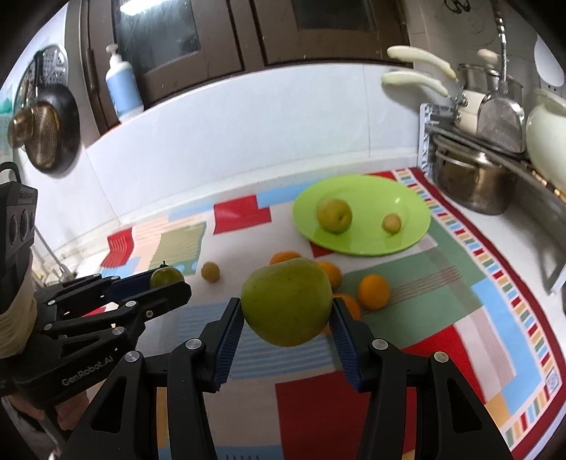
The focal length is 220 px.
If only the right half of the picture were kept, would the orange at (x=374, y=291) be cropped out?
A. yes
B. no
B

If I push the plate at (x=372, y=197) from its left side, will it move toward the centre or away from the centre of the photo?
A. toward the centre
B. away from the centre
B

